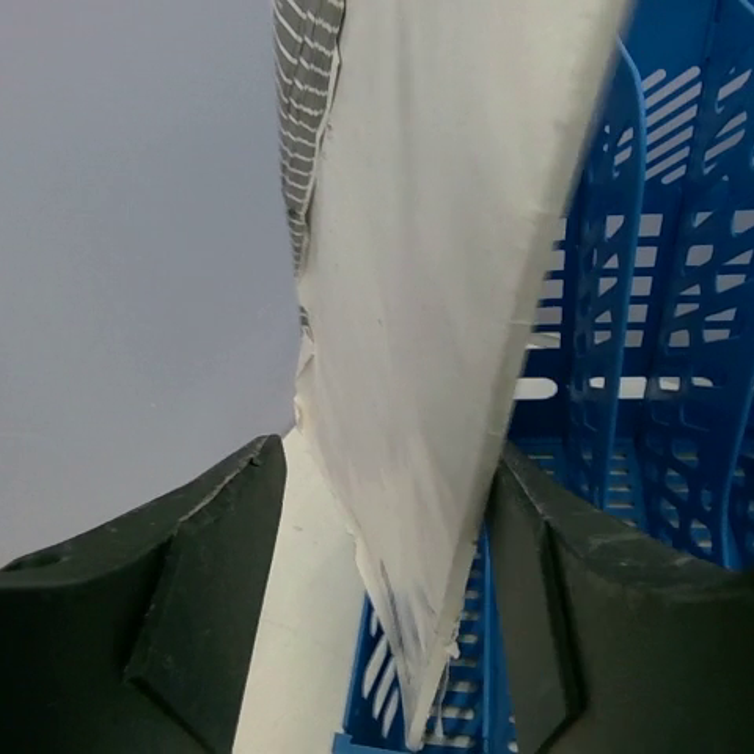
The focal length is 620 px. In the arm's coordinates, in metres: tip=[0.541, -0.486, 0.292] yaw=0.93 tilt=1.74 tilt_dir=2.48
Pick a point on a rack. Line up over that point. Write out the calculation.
Rack: at (698, 313)
Where the gripper would land: (444, 726)
Offset right in the picture ~ 0.136 m
Offset up in the picture ~ 0.142 m
Picture right, in the arm's axes = (cos(yaw), sin(yaw)) = (cos(0.93), sin(0.93)) = (0.598, 0.802)
Picture up, in the arm's axes = (-sin(yaw), cos(yaw)) = (-0.802, 0.598)
Move = offset right * picture right + offset up * picture up = 0.136 * (0.598, 0.802) + 0.142 * (-0.802, 0.598) = (-0.033, 0.194) m
New position = tip + move = (0.541, -0.486) + (-0.033, 0.194) = (0.508, -0.292) m
Distance to move = sqrt((-0.033)**2 + 0.194**2) = 0.197 m
Already lined up (within 0.02 m)? 0.197 >= 0.02, so no
